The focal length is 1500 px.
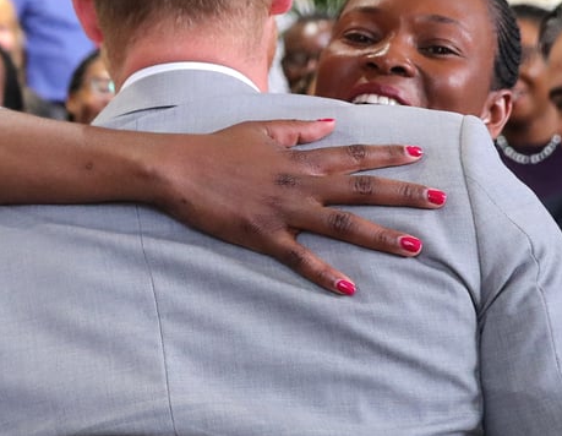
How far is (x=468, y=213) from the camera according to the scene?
4.27 ft

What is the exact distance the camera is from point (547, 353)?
4.18 feet

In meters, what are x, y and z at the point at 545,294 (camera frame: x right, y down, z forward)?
(0.22, 0.06, 1.28)

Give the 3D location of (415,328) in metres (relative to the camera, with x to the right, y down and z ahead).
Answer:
(0.11, 0.09, 1.28)

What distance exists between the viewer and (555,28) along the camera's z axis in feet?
9.03

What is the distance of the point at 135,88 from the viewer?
1392 mm

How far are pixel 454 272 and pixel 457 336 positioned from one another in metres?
0.05

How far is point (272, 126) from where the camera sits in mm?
1335

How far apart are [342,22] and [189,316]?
0.70m

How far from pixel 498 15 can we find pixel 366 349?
2.41 ft

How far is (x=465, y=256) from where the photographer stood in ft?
4.25

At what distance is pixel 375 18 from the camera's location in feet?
6.02

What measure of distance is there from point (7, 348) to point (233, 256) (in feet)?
0.71

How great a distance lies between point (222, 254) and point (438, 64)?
0.59 m

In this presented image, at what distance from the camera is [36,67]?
606 centimetres

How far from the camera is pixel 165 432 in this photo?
4.15 feet

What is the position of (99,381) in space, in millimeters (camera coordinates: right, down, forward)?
(-155, 140, 1276)

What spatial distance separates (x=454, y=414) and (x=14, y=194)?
1.45 ft
